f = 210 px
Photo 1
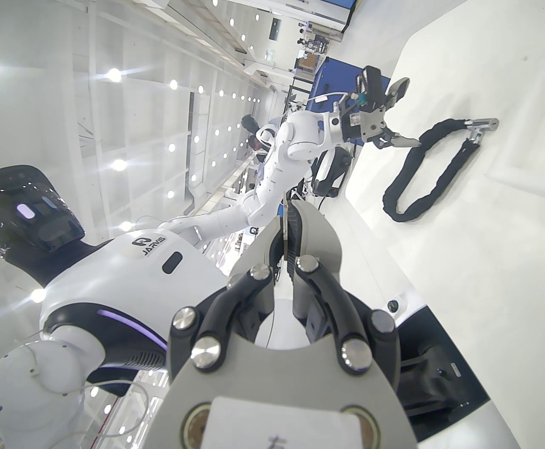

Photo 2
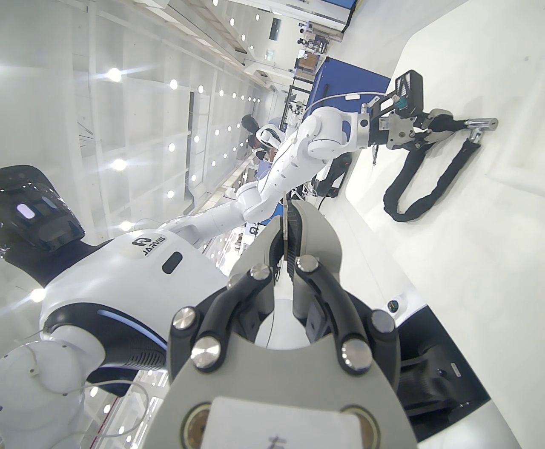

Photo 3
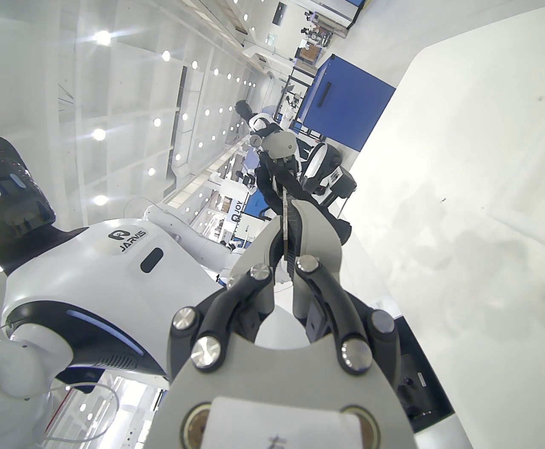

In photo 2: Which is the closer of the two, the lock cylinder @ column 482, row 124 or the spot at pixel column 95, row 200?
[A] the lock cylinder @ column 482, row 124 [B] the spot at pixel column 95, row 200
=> [A] the lock cylinder @ column 482, row 124
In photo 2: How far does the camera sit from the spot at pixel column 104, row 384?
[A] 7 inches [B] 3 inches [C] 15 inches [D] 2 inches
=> [C] 15 inches
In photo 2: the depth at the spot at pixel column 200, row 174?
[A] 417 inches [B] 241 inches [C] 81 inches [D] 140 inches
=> [B] 241 inches
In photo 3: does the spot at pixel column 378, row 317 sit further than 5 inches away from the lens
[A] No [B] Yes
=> [A] No
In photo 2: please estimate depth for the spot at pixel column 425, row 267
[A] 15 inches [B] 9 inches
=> [A] 15 inches
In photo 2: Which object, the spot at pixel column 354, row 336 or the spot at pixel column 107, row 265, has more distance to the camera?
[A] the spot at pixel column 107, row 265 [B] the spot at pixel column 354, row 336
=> [A] the spot at pixel column 107, row 265
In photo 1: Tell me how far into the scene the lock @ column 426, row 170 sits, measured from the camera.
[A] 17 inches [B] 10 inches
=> [A] 17 inches
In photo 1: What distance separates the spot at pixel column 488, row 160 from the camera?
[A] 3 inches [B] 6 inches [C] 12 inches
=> [C] 12 inches
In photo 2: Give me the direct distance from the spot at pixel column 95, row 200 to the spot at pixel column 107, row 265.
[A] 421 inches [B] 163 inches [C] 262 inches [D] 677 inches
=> [B] 163 inches
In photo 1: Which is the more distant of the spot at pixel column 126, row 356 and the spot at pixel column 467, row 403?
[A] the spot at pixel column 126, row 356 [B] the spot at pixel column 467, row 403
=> [B] the spot at pixel column 467, row 403
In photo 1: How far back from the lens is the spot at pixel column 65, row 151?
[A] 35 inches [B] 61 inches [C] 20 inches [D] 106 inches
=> [D] 106 inches
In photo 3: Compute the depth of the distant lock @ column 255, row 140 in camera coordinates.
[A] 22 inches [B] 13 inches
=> [B] 13 inches
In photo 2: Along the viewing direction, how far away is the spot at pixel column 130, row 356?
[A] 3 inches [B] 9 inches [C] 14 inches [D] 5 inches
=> [C] 14 inches
